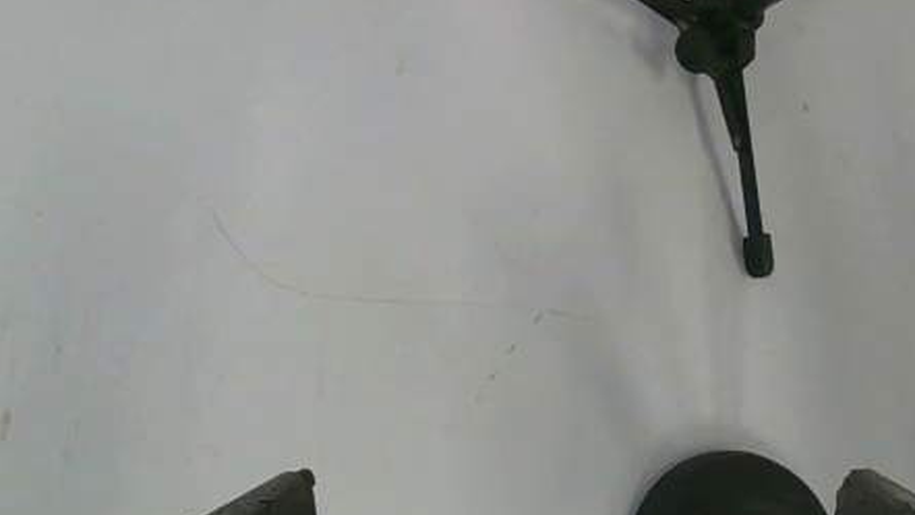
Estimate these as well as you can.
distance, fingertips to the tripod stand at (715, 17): 348 mm
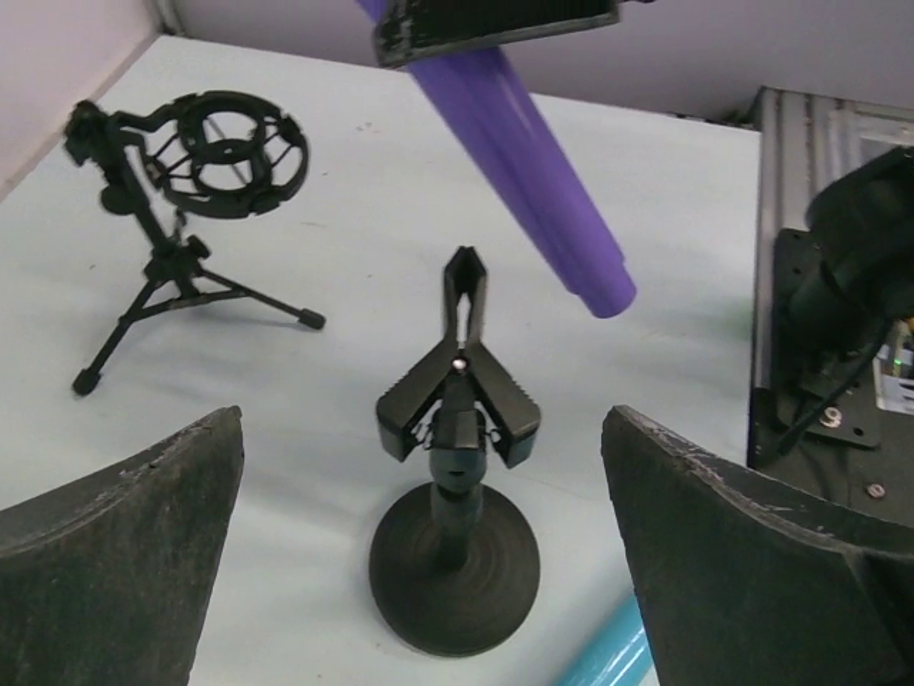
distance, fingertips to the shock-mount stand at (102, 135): 323 mm
